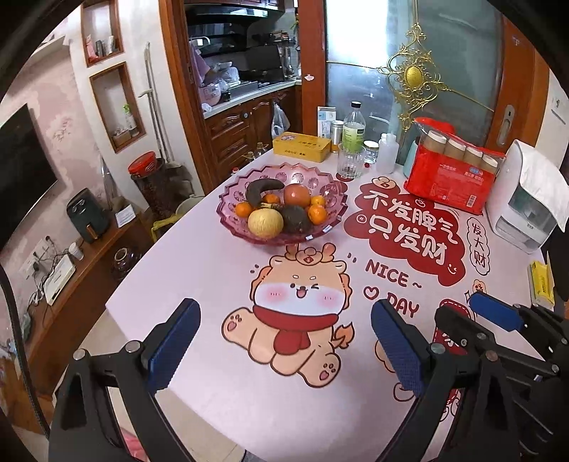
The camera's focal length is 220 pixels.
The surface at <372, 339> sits 12.4 inches from the camera.
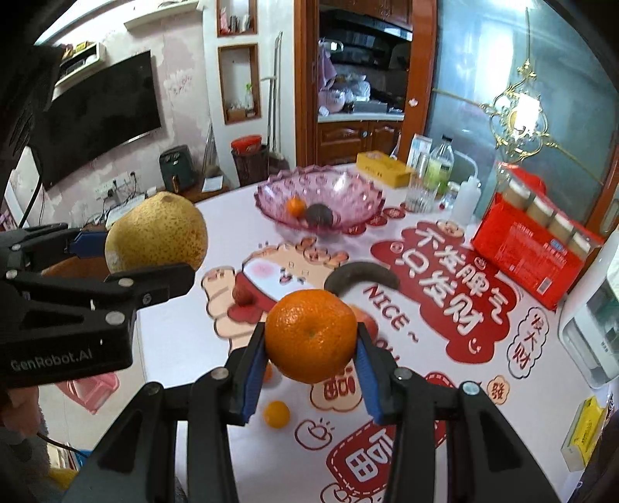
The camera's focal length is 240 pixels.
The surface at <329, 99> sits 49.5 inches from the camera.
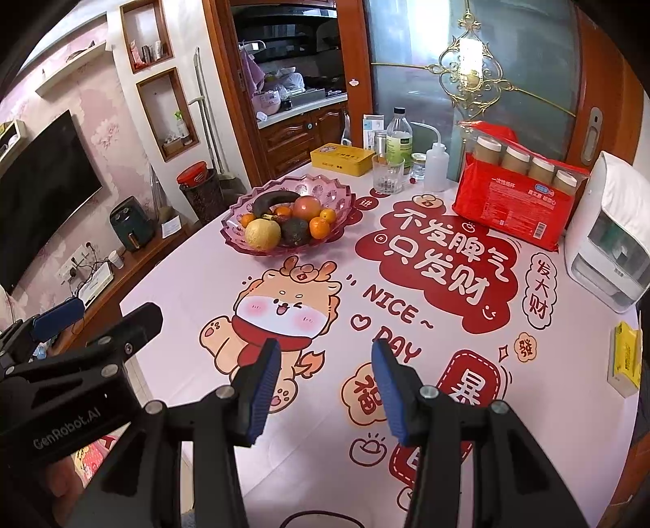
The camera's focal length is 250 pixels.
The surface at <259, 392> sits 3.4 inches from the camera.
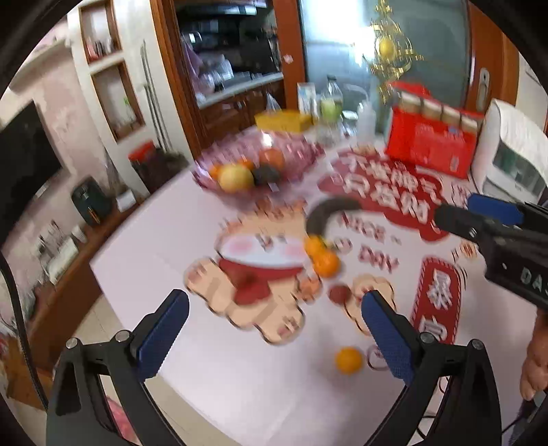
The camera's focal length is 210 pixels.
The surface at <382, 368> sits 8.1 inches from the camera.
